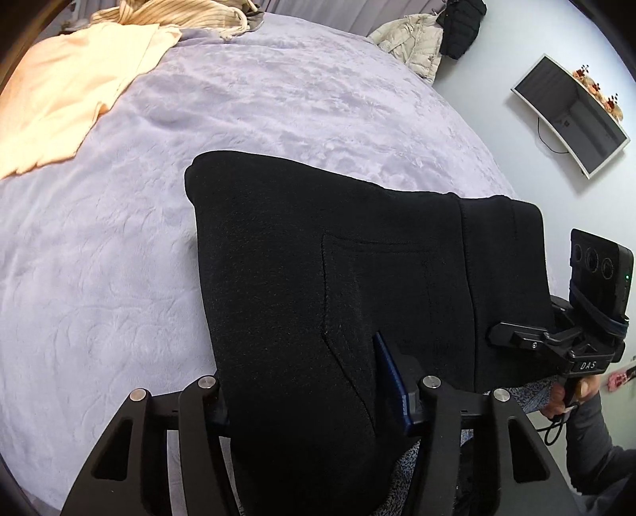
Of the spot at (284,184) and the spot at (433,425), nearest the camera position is the spot at (433,425).
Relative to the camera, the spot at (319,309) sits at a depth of 10 cm.
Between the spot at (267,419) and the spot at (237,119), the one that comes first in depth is the spot at (267,419).
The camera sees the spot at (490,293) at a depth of 15 cm.
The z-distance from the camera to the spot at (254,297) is 10 cm.
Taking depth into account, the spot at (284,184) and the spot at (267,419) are 11 cm apart.
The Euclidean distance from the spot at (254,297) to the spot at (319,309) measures 3 cm.
